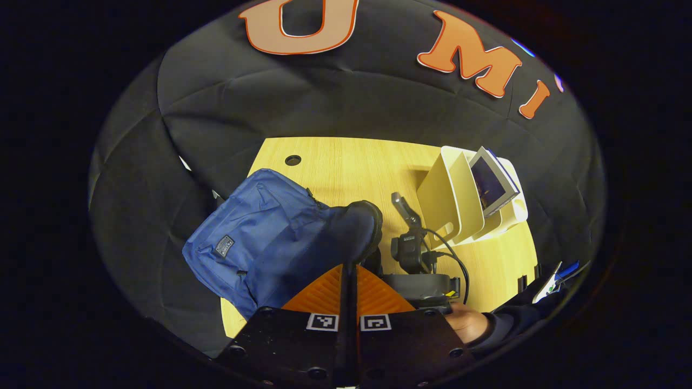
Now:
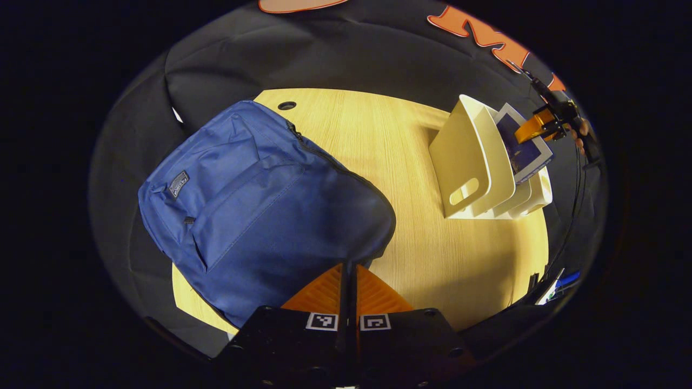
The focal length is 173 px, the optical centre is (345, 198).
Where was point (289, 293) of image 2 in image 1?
hidden
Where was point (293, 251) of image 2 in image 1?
hidden
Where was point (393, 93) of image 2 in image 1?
[383, 136]
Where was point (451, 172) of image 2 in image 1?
[434, 215]
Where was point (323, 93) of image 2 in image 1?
[322, 143]
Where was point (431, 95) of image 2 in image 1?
[417, 134]
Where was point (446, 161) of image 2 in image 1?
[430, 205]
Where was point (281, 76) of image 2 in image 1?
[282, 126]
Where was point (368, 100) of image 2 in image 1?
[362, 147]
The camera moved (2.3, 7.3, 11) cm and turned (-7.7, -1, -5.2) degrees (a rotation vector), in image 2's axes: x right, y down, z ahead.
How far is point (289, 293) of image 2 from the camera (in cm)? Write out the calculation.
Match in image 1: hidden, so can't triangulate
Estimated depth ≈ 18.3 cm
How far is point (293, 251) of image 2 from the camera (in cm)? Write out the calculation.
Match in image 1: hidden, so can't triangulate
Estimated depth ≈ 21.2 cm
